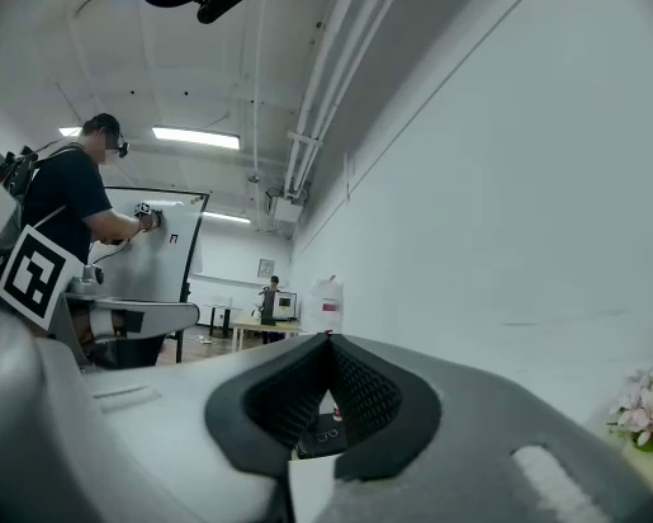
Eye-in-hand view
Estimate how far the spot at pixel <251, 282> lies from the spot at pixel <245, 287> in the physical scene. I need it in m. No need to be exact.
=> Close to 0.2 metres.
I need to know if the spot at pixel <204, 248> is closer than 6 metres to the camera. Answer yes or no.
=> yes
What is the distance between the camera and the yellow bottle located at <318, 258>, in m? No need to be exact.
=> No yellow bottle in view, so I can't say.
